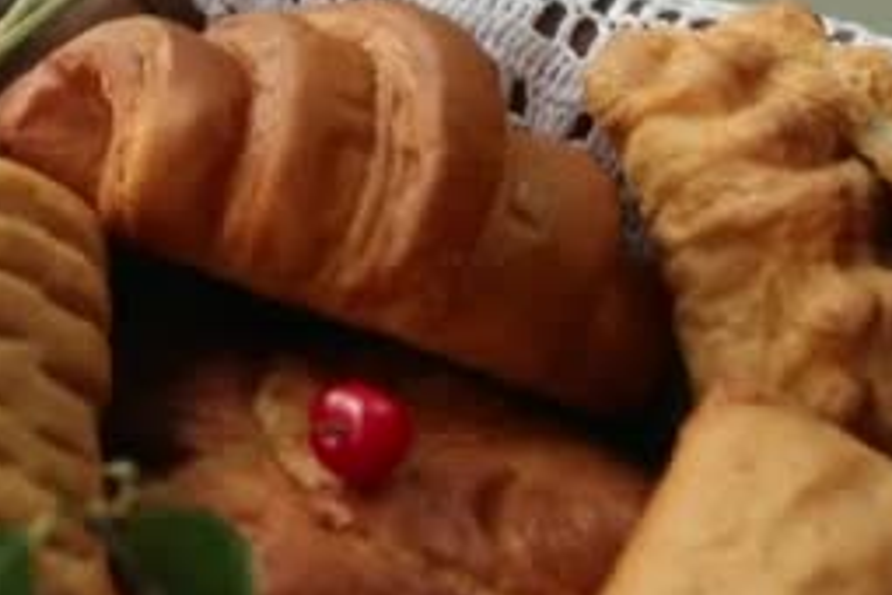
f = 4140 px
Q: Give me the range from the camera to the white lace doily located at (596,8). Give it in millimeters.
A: approx. 809 millimeters
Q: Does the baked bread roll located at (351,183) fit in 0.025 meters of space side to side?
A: no
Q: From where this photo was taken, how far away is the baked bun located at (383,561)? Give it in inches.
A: approx. 27 inches
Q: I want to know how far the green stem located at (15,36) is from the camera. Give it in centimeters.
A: approx. 69 centimeters
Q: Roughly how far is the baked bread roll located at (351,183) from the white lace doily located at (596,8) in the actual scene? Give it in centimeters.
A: approx. 12 centimeters
